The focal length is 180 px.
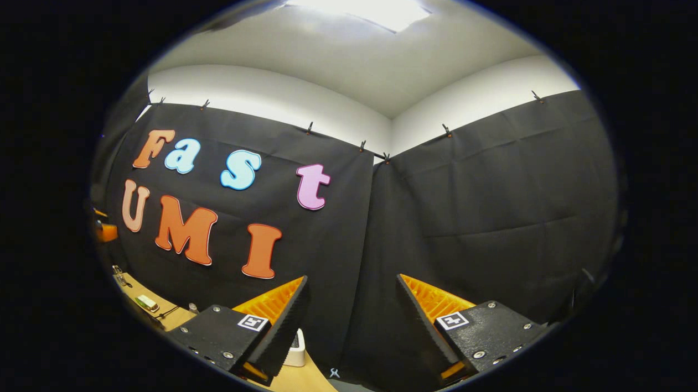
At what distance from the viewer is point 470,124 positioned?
0.744 m

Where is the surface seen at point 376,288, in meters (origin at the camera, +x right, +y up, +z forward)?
(0.132, -0.516, 0.761)

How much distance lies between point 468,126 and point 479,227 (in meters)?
0.642

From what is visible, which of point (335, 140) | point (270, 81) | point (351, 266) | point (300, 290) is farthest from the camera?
point (270, 81)

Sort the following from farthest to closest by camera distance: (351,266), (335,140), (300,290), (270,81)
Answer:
(270,81), (335,140), (351,266), (300,290)

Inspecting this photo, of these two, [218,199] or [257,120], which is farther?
[257,120]

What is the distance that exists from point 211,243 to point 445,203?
3.619 feet

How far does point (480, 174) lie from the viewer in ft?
1.997

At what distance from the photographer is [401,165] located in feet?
3.511

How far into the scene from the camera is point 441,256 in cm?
60.3

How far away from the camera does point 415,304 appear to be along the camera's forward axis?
93 millimetres

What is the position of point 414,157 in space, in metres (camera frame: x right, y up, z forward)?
(0.396, 0.269, 1.008)

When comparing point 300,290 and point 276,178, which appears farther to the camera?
point 276,178

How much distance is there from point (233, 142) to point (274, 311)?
3.443ft

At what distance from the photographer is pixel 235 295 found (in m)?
0.589

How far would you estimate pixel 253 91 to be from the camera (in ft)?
5.638

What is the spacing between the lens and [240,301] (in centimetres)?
58.9

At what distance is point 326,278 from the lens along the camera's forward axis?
79.5 centimetres

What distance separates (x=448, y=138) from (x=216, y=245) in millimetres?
1357

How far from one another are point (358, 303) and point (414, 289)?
2.834 ft

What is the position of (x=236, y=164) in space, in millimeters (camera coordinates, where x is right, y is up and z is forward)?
(-588, 190, 786)

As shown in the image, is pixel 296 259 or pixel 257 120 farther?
pixel 257 120

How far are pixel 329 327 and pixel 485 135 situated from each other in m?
1.363
